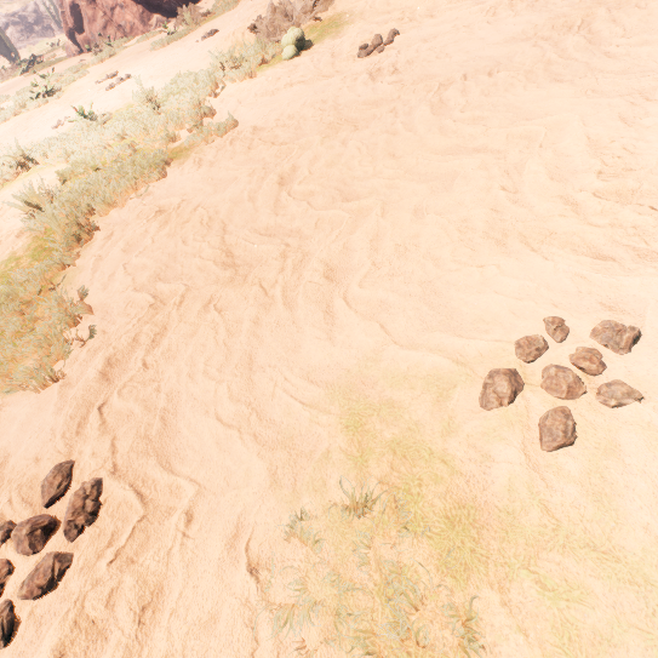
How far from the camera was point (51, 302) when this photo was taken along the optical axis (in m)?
2.98

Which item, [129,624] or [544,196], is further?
[544,196]

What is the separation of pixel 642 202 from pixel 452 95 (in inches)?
79.2

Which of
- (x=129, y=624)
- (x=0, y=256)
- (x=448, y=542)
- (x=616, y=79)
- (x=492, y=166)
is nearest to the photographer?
(x=448, y=542)

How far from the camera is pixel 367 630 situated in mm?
1092

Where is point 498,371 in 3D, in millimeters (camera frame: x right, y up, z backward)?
(638, -159, -1469)

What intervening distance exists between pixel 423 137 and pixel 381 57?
7.65ft

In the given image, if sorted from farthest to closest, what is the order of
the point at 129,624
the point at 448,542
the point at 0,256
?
the point at 0,256 > the point at 129,624 > the point at 448,542

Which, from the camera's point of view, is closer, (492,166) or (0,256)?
(492,166)

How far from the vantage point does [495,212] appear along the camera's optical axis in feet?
7.15

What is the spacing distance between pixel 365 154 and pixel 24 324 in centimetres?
288

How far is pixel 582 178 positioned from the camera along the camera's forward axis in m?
2.16

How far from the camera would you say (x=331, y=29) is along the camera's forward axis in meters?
5.99

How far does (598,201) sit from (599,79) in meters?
1.49

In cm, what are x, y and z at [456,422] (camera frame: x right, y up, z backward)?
(47, -35, -145)

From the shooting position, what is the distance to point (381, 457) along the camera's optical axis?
1.45 m

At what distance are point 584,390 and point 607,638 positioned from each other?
2.31ft

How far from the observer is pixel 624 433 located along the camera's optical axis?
49.8 inches

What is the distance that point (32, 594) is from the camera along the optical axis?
1.44 metres

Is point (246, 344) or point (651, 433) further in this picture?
point (246, 344)

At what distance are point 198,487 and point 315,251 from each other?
149cm

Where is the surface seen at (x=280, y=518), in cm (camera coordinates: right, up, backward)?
(-18, -68, -140)

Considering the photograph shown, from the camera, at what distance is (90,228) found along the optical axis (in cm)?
362
